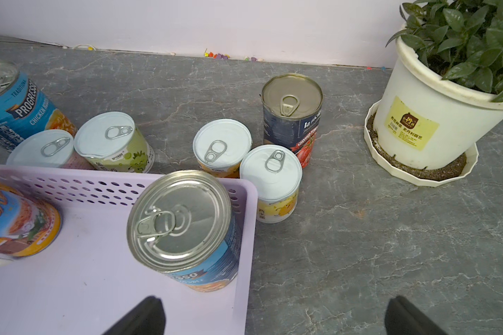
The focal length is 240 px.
Relative to the camera, the dark can at (x=290, y=93) sits at a depth of 11 inches.
